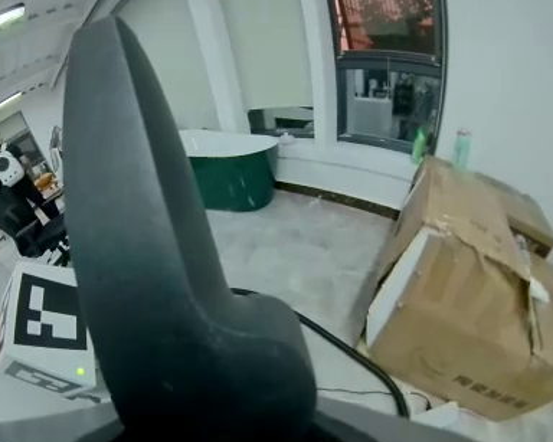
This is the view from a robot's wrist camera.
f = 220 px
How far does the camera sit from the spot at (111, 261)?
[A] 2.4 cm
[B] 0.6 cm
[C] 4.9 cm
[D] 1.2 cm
[C] 4.9 cm
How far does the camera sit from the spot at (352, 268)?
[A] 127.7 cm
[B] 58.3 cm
[A] 127.7 cm
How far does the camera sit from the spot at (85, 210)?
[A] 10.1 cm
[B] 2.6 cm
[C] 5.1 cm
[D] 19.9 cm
[C] 5.1 cm
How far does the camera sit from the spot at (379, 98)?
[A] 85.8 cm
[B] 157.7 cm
[B] 157.7 cm
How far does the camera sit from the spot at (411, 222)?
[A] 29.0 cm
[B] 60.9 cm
[B] 60.9 cm
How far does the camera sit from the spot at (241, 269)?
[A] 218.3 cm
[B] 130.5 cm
[B] 130.5 cm
